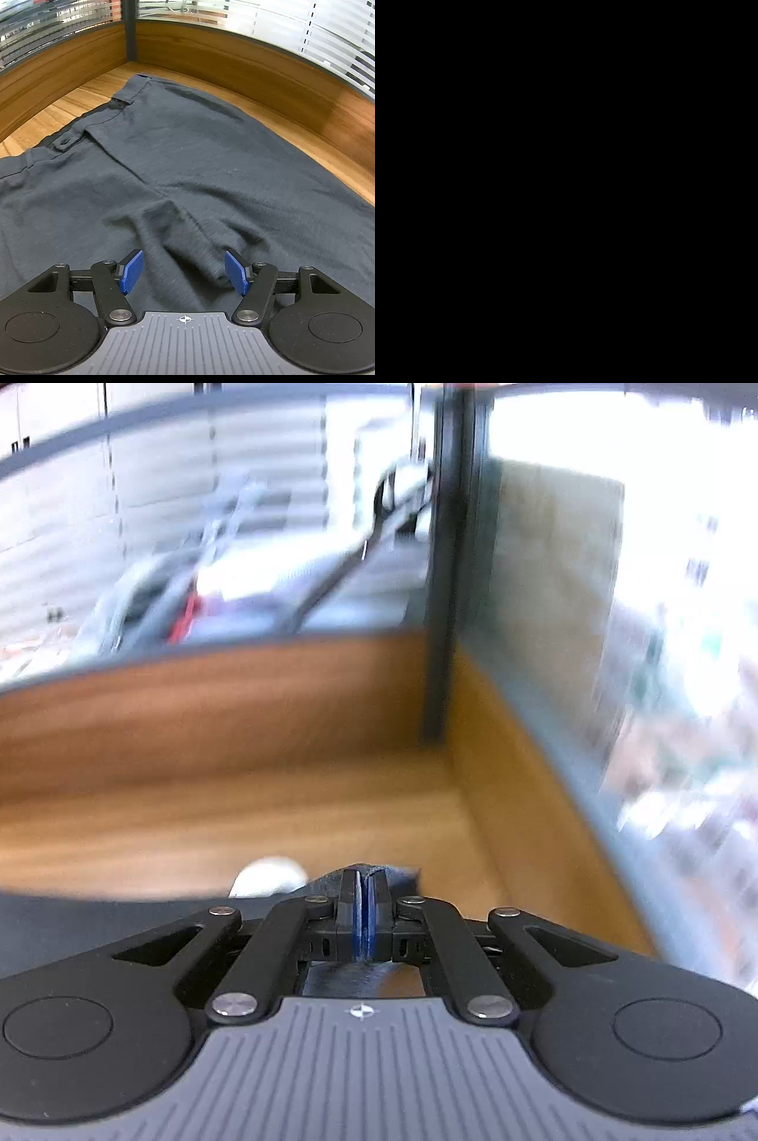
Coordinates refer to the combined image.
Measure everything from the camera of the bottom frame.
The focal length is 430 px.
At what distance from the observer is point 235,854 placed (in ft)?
1.079

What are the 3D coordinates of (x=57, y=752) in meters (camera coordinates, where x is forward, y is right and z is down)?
(0.364, -0.339, -0.012)

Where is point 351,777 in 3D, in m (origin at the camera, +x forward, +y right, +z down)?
(0.398, -0.025, 0.014)

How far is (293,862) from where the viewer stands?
323mm

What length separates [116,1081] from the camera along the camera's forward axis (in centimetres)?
3.4

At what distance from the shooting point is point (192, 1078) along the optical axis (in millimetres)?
38

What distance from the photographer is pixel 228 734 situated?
15.62 inches

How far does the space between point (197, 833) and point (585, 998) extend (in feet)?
1.131

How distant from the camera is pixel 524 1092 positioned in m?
0.038

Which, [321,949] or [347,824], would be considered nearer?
[321,949]

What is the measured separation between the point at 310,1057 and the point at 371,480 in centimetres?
35.8

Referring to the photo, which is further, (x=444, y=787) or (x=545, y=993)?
(x=444, y=787)

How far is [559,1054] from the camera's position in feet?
0.143

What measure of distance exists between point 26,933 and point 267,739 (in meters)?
0.295

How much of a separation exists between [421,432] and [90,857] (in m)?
0.452

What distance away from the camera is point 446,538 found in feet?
1.044

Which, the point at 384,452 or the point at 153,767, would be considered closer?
the point at 384,452

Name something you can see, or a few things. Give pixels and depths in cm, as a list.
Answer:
- table [143, 842]: 33.3 cm
